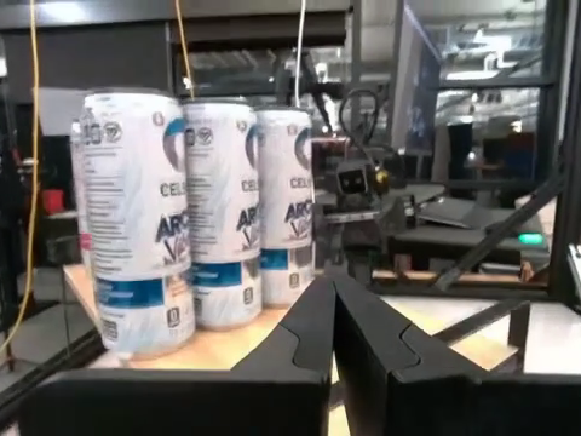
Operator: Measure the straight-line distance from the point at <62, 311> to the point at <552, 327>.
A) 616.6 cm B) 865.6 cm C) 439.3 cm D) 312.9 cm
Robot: D
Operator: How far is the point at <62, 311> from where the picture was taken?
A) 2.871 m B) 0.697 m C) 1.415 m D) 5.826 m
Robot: A
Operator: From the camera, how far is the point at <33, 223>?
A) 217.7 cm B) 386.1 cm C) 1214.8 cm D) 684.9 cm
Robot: A
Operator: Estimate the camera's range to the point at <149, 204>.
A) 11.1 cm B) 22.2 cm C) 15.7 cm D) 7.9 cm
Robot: B
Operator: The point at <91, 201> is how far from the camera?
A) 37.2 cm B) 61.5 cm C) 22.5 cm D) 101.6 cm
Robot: C
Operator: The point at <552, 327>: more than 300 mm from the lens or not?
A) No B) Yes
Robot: B
